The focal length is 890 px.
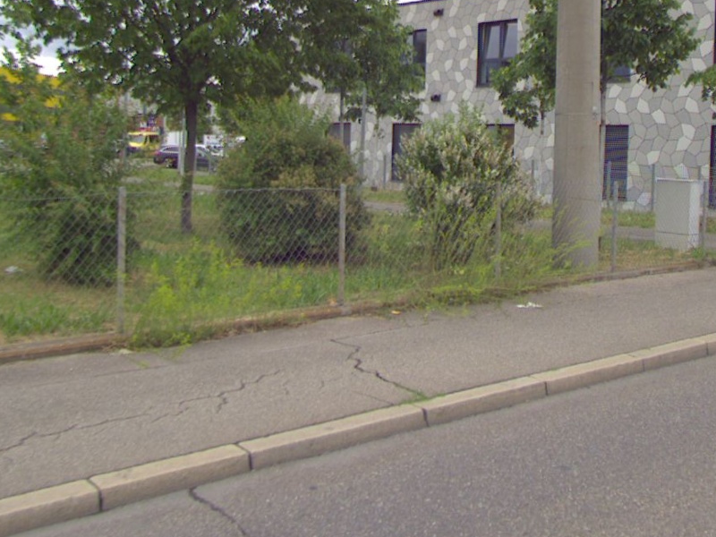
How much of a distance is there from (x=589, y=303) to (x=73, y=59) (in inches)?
379

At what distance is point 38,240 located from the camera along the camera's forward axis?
8489mm

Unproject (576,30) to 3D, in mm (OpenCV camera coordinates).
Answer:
(2727, -2847, 10823)

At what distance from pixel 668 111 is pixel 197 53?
18.8 metres

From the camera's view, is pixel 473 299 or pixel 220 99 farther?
pixel 220 99

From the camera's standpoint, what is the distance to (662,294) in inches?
355

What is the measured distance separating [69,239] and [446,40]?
28.9 metres

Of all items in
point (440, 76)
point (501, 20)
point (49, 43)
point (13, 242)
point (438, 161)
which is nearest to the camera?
point (13, 242)

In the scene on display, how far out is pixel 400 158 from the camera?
10.8 meters

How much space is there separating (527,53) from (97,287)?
7697mm

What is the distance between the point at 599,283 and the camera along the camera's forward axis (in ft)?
31.6

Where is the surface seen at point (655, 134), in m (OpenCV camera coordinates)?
(9.61, -4.14, 28.30)

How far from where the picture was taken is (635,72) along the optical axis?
1304cm

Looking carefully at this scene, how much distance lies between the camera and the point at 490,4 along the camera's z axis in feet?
109

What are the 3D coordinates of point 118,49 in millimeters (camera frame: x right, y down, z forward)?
(-3769, -3308, 13733)

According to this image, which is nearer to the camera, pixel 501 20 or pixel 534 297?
pixel 534 297

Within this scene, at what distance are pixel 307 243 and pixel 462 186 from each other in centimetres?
204

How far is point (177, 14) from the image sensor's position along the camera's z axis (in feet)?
43.6

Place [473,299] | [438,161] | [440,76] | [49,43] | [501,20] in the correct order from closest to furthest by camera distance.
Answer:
[473,299] → [438,161] → [49,43] → [501,20] → [440,76]

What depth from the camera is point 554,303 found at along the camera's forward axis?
8.29 meters

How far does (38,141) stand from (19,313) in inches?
82.7

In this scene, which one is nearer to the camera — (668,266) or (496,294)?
(496,294)

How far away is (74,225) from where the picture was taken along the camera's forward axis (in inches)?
334
